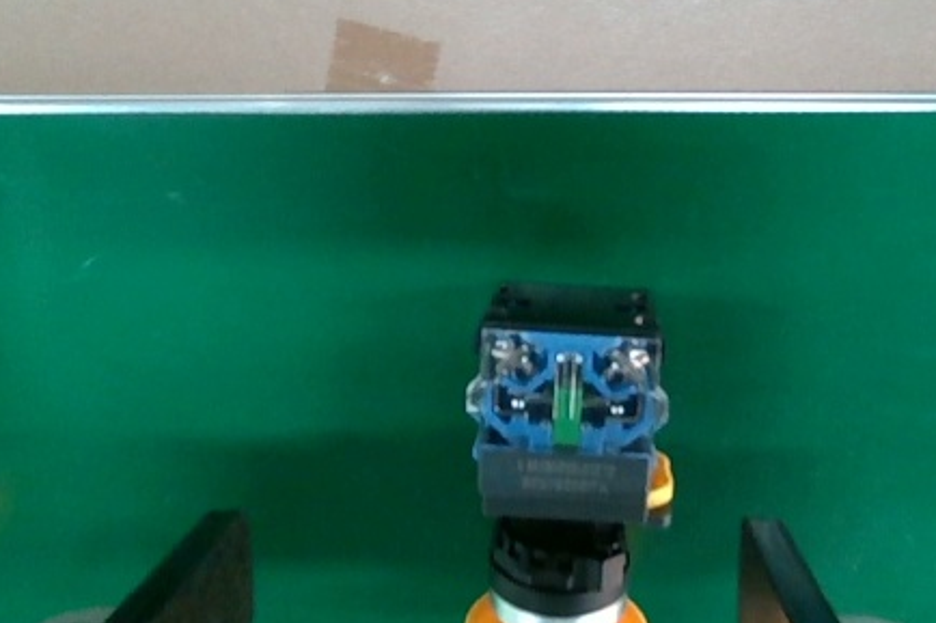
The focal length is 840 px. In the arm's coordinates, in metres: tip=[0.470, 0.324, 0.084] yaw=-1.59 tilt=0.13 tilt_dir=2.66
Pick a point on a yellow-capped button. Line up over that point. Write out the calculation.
Yellow-capped button: at (563, 468)
Where the gripper would land: (502, 537)
Gap right in the image: about 0.013 m
Gap up in the image: about 0.022 m
Image right, in the arm's axes = (cos(yaw), sin(yaw)) = (cos(-1.59), sin(-1.59)) = (-0.019, -1.000)
Image up, in the arm's axes = (-sin(yaw), cos(yaw)) = (1.000, -0.019)
Move = gap right * image right + gap up * image up = 0.013 * (-0.019, -1.000) + 0.022 * (1.000, -0.019) = (0.022, -0.013) m
Goal = tip + move = (0.470, 0.324) + (0.022, -0.013) = (0.492, 0.311) m
Distance to move = sqrt(0.022^2 + (-0.013)^2) = 0.026 m
Lined up to begin with (within 0.02 m)? 0.026 >= 0.02, so no
